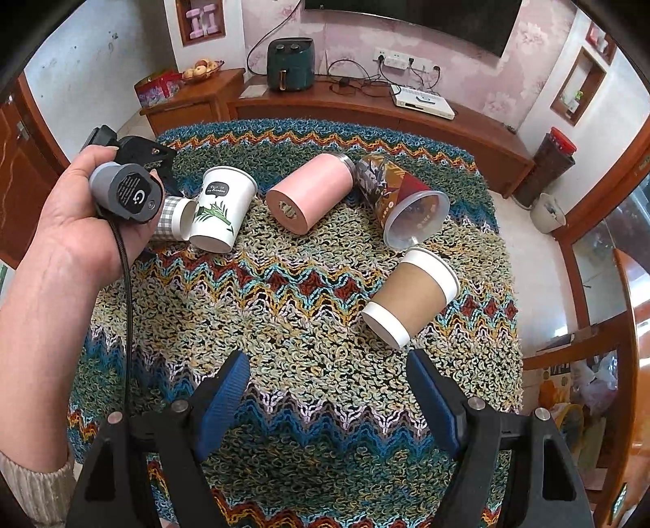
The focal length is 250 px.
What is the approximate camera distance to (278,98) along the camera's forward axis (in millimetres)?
950

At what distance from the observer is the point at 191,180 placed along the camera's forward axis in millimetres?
331

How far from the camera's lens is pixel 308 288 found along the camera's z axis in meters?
0.270

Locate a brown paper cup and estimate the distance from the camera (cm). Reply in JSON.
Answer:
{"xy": [410, 300], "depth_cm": 21.4}

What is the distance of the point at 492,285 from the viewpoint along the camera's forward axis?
291 mm

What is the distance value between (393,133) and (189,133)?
40.4 centimetres

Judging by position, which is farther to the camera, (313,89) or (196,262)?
(313,89)

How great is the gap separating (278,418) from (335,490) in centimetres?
10.1

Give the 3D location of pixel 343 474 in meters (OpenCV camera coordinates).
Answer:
(0.015, 0.191, 0.203)

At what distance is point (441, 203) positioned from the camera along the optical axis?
25.5cm

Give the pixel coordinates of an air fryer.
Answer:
[291, 63]

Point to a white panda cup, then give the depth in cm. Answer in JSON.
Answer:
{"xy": [221, 209], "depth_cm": 24.2}

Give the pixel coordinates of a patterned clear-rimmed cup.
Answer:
[401, 202]

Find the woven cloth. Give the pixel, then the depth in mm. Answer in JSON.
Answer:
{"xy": [284, 325], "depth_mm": 255}

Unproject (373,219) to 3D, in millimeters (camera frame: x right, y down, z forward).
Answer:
(58, -88, 317)

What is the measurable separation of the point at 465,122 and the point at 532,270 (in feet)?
3.029

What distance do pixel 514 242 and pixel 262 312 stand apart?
1.488 metres

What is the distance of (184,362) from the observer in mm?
235

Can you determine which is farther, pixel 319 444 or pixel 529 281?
pixel 529 281

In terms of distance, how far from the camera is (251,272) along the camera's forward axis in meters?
0.269

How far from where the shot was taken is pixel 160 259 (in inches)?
10.68

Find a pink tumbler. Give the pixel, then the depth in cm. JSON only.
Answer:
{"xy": [308, 199], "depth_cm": 25.2}

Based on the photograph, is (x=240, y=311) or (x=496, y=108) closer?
(x=240, y=311)
